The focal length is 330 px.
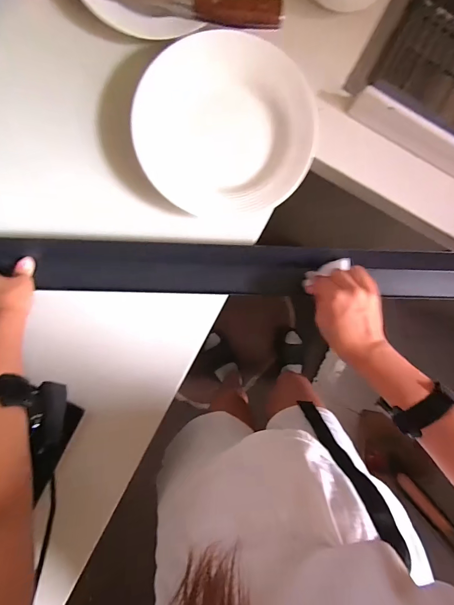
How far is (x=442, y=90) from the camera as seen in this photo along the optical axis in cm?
54.0

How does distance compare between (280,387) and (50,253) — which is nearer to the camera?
(50,253)

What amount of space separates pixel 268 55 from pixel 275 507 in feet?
1.704

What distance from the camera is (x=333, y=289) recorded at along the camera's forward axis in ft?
1.286

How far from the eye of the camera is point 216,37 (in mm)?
394

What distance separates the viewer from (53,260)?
1.483ft

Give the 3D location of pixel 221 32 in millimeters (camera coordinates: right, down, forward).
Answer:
(-6, -324, 393)

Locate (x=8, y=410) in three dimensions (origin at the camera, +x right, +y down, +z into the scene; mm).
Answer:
(-202, 100, 304)

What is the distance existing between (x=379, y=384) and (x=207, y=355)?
830 millimetres

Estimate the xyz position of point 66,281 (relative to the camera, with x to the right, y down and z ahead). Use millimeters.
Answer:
(-225, -29, 457)

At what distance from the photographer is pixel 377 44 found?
0.451 meters

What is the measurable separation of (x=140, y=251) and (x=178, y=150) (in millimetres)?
146

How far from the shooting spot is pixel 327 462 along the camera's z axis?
41.0cm

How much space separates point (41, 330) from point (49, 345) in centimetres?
3.0

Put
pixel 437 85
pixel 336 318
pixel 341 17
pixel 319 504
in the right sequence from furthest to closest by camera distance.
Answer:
1. pixel 437 85
2. pixel 341 17
3. pixel 336 318
4. pixel 319 504

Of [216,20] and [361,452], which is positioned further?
[361,452]

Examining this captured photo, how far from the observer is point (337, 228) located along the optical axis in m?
0.819

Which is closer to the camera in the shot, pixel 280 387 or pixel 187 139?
pixel 187 139

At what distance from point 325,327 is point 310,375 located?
2.736ft

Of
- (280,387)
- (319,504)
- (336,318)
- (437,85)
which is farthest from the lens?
(280,387)

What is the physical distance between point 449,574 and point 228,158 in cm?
116.3

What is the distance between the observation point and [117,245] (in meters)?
0.460

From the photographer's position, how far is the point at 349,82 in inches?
17.78
